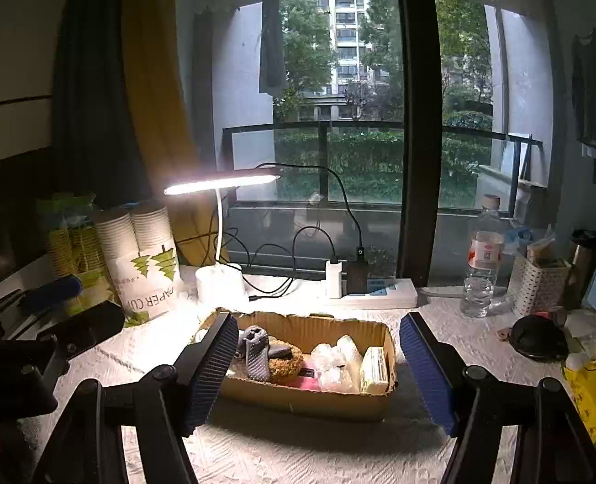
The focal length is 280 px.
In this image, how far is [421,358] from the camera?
0.298 ft

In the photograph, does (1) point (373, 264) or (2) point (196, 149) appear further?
(1) point (373, 264)

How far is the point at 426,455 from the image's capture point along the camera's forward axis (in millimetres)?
220

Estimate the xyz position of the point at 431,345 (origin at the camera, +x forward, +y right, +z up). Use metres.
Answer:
(0.088, 0.047, -0.037)

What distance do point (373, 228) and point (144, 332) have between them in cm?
54.5

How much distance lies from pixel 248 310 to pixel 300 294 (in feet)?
0.378

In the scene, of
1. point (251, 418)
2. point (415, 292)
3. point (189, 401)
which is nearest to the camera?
point (189, 401)

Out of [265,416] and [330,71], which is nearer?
[265,416]

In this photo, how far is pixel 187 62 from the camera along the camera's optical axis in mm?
550

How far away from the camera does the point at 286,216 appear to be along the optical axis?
26.59 inches

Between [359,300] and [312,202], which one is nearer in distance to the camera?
[359,300]

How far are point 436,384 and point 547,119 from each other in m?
0.809

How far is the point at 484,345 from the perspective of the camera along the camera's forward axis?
36.4cm

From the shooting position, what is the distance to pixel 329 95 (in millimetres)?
563

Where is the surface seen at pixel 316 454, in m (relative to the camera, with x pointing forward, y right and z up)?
(0.248, 0.016, -0.237)

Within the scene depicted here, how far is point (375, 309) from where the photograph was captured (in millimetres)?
501

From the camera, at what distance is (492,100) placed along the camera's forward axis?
499 mm

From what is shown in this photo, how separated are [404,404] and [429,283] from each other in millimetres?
372

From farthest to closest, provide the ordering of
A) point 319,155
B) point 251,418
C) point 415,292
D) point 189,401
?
point 319,155 > point 415,292 > point 251,418 > point 189,401

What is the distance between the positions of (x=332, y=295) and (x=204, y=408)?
444mm

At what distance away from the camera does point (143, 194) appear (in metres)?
0.565

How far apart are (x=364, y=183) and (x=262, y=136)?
26.3 cm

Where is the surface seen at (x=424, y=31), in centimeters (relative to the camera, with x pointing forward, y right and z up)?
(41.2, 24.8, 43.2)
